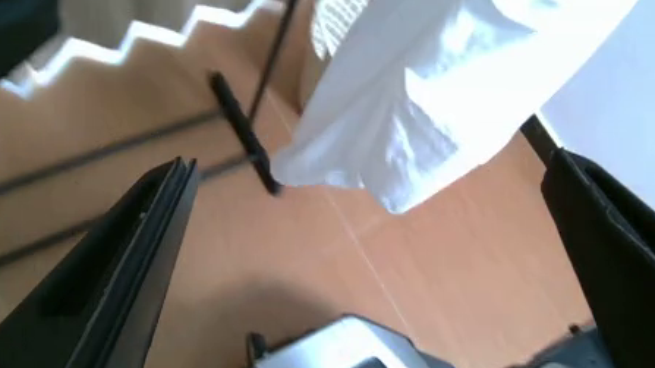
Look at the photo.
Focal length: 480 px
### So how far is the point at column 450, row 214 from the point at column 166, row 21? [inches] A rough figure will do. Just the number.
40

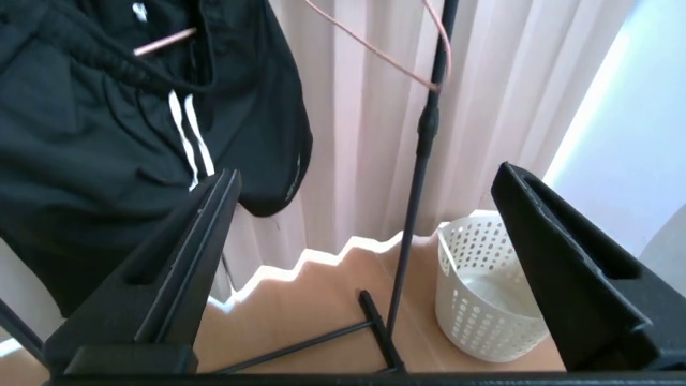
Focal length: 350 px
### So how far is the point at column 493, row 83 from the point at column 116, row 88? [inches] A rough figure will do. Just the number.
40

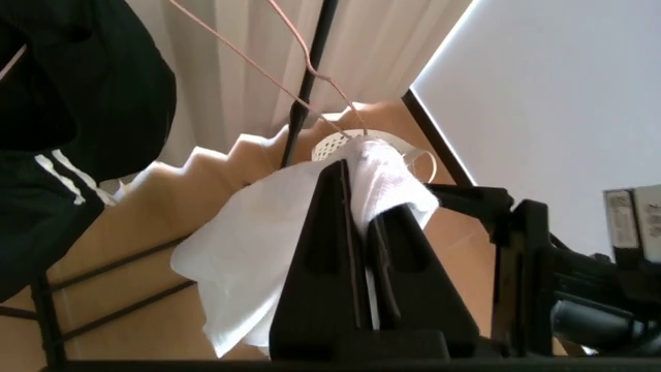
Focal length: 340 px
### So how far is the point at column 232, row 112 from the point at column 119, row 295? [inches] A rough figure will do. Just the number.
29

